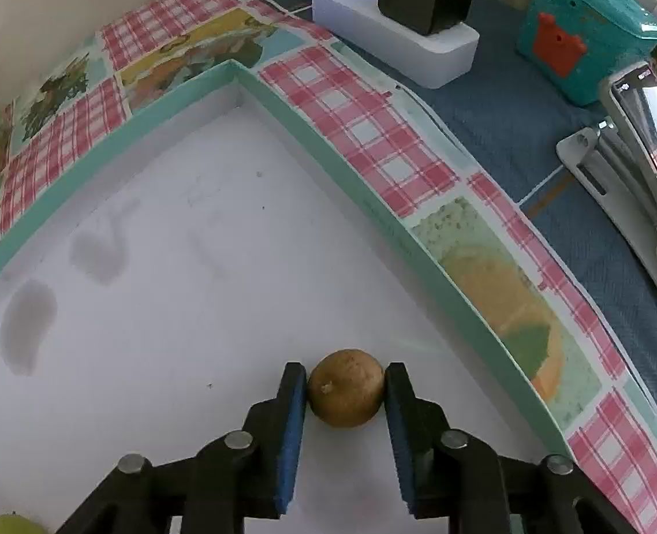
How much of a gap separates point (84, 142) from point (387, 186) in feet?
0.625

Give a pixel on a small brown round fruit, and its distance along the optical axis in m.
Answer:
[346, 388], 0.105 m

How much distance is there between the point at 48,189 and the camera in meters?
0.132

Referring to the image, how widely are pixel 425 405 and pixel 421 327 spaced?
0.043m

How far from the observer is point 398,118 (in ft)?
0.550

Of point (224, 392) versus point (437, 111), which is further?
point (437, 111)

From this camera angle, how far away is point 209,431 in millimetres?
122

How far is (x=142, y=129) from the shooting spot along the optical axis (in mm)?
147

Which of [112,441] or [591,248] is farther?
[591,248]

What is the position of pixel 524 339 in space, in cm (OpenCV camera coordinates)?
(8.2, 3.0, 13.1)

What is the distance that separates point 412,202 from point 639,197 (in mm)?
138

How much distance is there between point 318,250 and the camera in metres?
0.144

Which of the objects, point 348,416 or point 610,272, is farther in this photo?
point 610,272

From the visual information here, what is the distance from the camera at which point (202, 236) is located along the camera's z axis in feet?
0.489

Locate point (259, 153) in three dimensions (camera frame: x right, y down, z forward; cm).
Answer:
(-3.3, -5.4, 16.1)

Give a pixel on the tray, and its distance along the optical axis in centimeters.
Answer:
[170,262], 14.6 centimeters

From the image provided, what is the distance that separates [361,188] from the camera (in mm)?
124

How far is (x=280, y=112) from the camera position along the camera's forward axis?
0.470 ft

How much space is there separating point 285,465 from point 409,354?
0.071 metres
